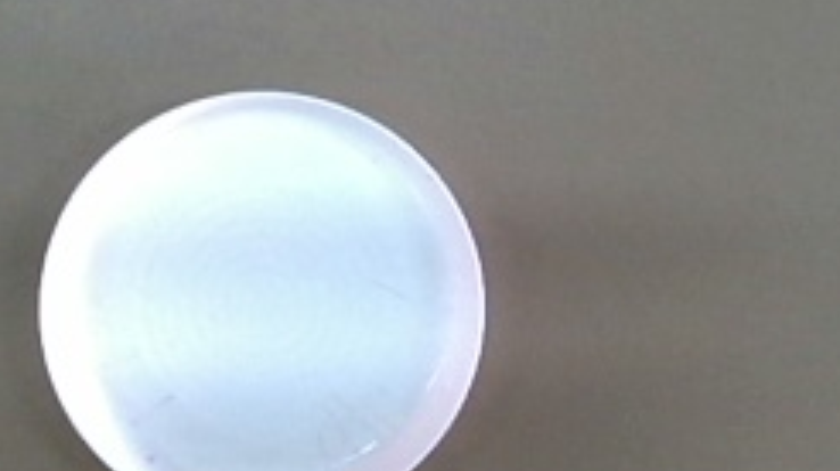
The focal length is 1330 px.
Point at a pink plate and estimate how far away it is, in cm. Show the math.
Pixel: (264, 308)
Endpoints: (39, 310), (486, 310)
Span in pixels = 486 - 39 = 447 px
True span ≈ 18.6 cm
Distance from the camera = focal length * true span / span in pixels = 1330 * 18.6 / 447 = 55.3 cm
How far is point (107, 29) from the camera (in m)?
0.549
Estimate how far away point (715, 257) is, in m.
0.566
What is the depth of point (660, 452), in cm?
57.6
